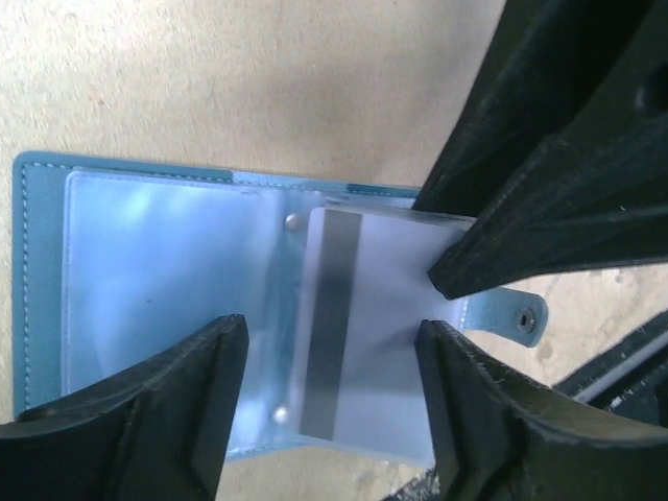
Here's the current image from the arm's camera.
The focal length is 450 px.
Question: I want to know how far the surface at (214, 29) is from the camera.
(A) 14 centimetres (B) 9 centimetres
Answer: A

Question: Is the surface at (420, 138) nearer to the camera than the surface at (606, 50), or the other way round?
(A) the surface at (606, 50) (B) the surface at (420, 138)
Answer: A

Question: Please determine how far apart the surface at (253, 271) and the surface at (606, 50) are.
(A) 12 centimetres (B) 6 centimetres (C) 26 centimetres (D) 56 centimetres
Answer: A

